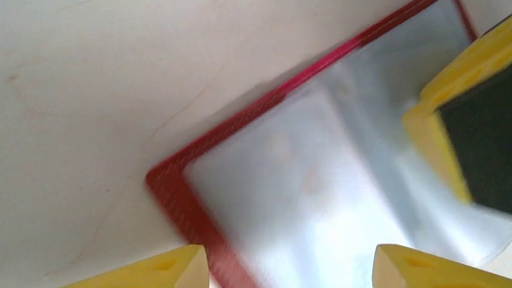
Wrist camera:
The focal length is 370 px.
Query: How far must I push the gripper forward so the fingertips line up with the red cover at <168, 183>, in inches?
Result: approximately 1.4in
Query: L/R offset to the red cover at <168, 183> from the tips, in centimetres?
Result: 4.3cm left
